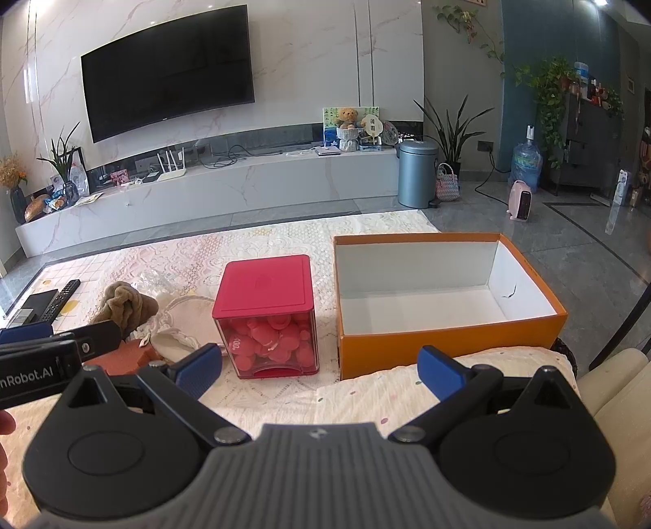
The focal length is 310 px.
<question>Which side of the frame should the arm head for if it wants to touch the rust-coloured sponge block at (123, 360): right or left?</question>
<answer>Left</answer>
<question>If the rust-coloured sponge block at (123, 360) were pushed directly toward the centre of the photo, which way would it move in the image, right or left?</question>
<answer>Right</answer>
